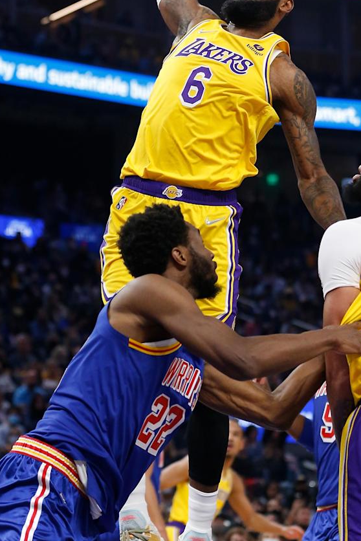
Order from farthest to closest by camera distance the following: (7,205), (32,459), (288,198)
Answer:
(288,198) → (7,205) → (32,459)

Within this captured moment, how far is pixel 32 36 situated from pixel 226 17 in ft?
68.7

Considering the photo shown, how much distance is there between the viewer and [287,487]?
16.1m

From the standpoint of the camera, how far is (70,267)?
23.9 meters

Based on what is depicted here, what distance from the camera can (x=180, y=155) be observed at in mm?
5421

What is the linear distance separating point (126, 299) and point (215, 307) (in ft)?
3.32

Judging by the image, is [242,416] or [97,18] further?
[97,18]

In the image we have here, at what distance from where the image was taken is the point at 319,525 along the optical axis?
5.96m

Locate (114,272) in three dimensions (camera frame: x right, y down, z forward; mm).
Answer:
(-295, 7, 5387)

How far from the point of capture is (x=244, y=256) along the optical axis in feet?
90.6

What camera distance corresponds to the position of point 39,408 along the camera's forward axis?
16.2 metres

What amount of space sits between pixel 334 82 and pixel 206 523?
79.6 ft

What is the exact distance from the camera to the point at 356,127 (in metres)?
27.7

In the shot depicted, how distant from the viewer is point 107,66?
25.7 metres

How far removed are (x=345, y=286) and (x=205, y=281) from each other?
0.52 meters

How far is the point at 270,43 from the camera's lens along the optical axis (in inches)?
223

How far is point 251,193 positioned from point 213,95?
25859mm

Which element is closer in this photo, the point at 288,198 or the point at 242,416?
the point at 242,416

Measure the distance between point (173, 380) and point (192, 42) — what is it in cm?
187

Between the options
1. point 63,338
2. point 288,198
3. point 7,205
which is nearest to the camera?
point 63,338

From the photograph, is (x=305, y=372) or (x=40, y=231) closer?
(x=305, y=372)

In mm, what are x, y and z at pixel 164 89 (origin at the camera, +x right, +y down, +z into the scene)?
(-76, -830, 5510)

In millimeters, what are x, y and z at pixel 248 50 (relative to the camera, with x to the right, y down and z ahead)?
(315, -1023, 5574)
